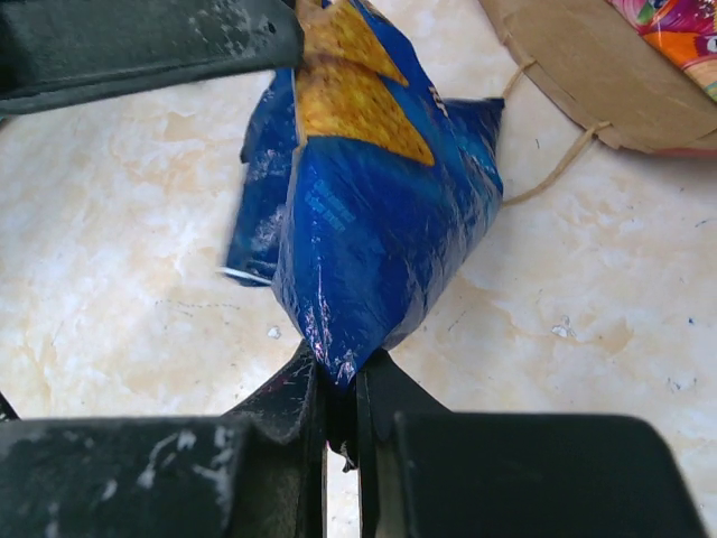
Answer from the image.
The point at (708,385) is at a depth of 0.214 m.
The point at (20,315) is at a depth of 0.345 m.
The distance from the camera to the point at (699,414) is 0.211 m.
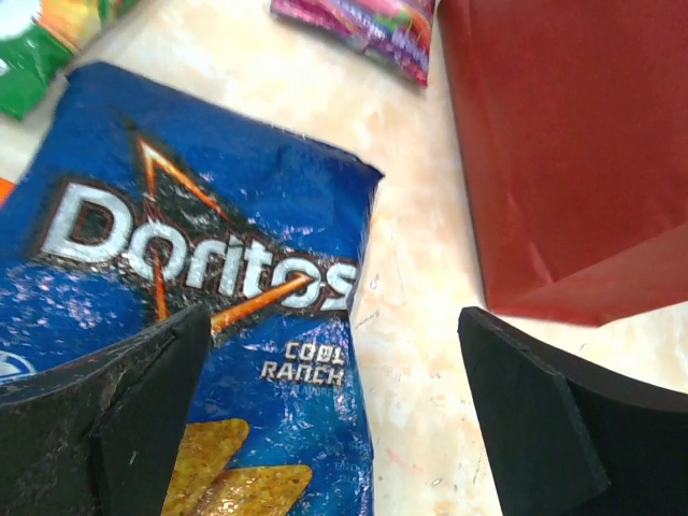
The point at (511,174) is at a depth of 0.273 m.
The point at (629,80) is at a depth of 0.199 m.
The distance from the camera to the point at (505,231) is 0.274 m.
